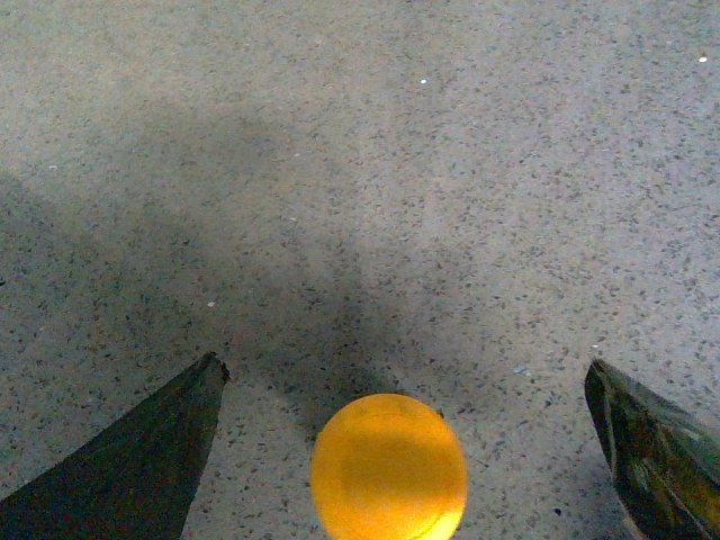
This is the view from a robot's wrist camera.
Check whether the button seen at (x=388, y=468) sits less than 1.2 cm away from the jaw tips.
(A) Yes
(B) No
(B) No
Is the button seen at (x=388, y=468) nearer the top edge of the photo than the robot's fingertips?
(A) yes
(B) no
(B) no
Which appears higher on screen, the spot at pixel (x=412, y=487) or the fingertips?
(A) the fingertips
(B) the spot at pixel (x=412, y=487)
(A) the fingertips
